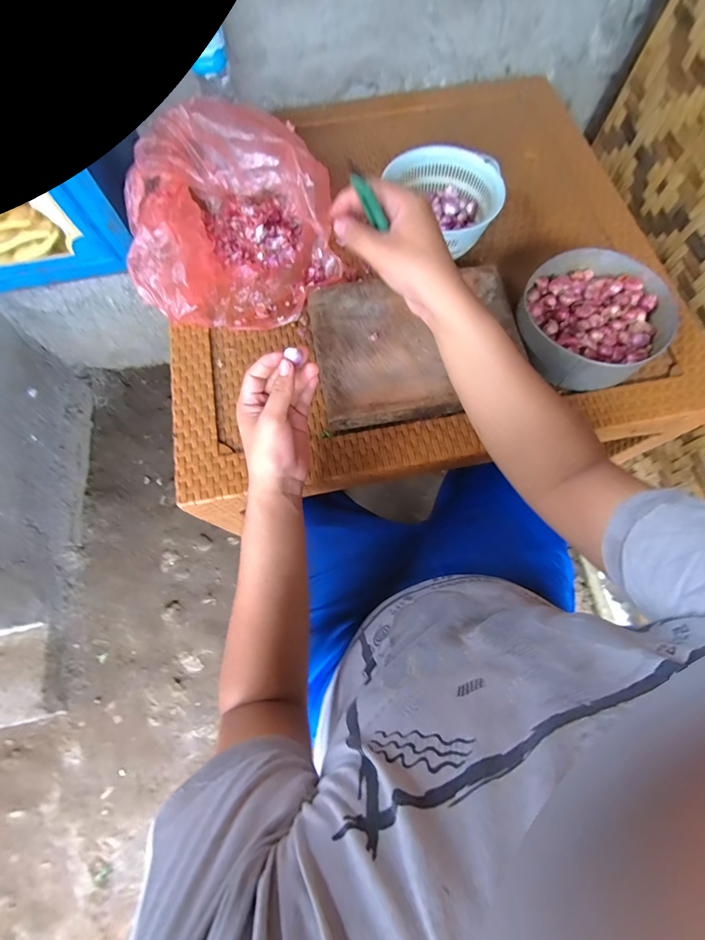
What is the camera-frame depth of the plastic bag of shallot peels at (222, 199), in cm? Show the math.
Edge pixels: (234, 102), (234, 329)
Actual size parallel to the image plane ≈ 34.1 cm
Apparent size = 329 − 102 = 227 px
Focal length ≈ 370 px
Depth = focal length × actual size ÷ apparent size = 370 × 34.1 ÷ 227 = 55.6 cm
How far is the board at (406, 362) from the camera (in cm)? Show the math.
Edge pixels: (316, 364), (517, 329)
Actual size parallel to the image plane ≈ 29.5 cm
Apparent size = √((517 − 316)² + (364 − 329)²) = 204 px
Depth = focal length × actual size ÷ apparent size = 370 × 29.5 ÷ 204 = 53.5 cm
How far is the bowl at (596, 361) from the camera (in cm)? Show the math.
Edge pixels: (516, 320), (679, 320)
Actual size parallel to the image plane ≈ 23.1 cm
Apparent size = 679 − 516 = 163 px
Depth = focal length × actual size ÷ apparent size = 370 × 23.1 ÷ 163 = 52.4 cm
